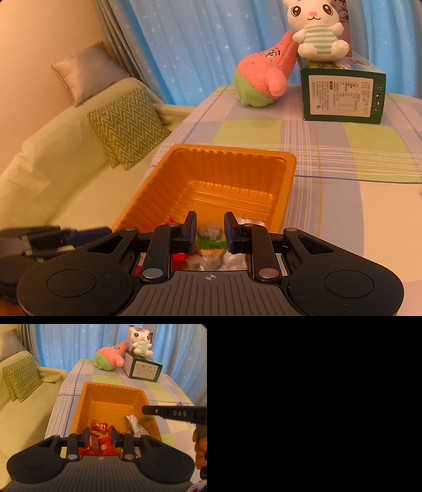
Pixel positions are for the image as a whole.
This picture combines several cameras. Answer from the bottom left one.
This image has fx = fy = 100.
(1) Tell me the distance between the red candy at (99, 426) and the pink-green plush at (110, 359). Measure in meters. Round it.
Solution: around 0.39m
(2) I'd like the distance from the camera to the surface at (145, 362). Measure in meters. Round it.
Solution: around 0.45m
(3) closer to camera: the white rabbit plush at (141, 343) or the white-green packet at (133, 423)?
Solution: the white-green packet
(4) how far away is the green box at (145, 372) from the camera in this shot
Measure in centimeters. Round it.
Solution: around 49cm
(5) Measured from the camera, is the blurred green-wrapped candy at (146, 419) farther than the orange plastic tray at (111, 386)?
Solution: no
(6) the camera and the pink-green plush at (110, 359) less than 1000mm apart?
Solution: yes
